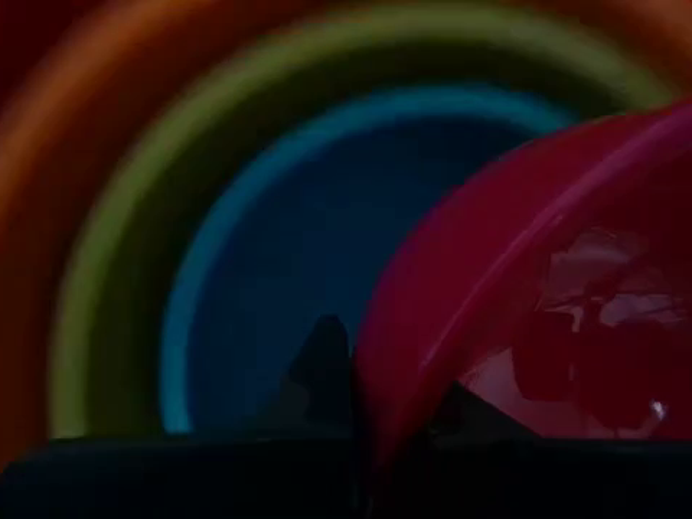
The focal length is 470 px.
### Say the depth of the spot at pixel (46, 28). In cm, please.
about 9.2 centimetres

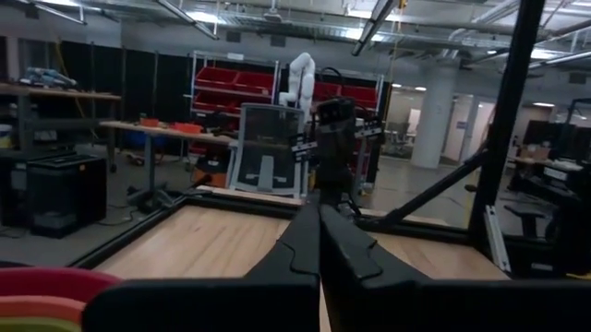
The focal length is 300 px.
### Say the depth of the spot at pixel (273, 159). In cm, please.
about 222.4 centimetres

